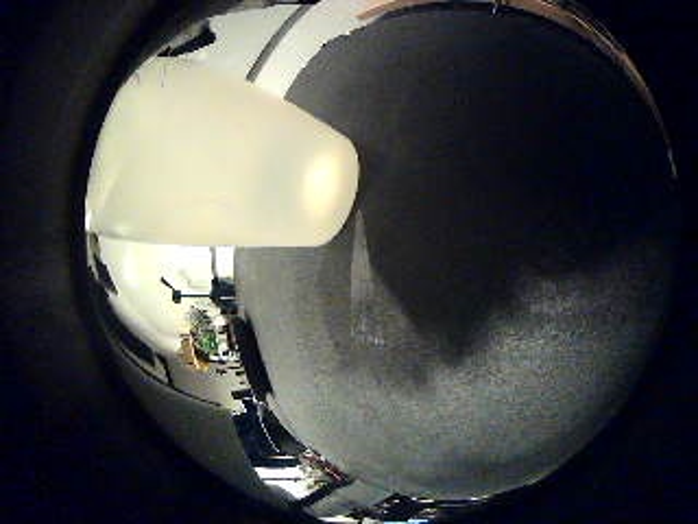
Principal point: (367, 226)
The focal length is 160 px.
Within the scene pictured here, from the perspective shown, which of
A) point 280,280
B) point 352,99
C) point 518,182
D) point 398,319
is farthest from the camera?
point 280,280

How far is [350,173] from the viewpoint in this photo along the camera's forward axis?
0.261 ft

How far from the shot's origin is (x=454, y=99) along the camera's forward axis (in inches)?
2.13

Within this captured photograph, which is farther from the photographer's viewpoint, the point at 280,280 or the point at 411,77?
the point at 280,280

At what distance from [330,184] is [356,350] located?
3.18 inches

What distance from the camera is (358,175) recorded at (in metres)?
0.085

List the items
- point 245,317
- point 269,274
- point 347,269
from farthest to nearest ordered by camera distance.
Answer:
point 245,317 → point 269,274 → point 347,269

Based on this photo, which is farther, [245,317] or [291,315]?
[245,317]

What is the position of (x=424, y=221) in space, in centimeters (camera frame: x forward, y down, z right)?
(5.8, -0.2, 1.6)

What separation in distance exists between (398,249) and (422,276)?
1.4cm

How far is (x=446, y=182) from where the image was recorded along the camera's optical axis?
5.5 centimetres

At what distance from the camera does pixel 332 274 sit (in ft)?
0.293

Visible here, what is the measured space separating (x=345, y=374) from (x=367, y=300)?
0.054 m

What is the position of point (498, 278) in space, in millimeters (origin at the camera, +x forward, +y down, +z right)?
(40, 15, 34)

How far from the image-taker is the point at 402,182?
0.067 m

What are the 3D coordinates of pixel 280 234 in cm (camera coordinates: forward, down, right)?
(6.1, 0.3, -4.0)

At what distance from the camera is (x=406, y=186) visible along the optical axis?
0.213 feet

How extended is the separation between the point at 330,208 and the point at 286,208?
0.073 feet

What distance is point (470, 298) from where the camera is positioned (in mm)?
45

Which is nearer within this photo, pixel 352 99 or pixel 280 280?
pixel 352 99

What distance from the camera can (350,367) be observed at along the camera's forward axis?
72mm

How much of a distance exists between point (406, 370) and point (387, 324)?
2.1 centimetres

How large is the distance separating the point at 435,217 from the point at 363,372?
8.1 centimetres
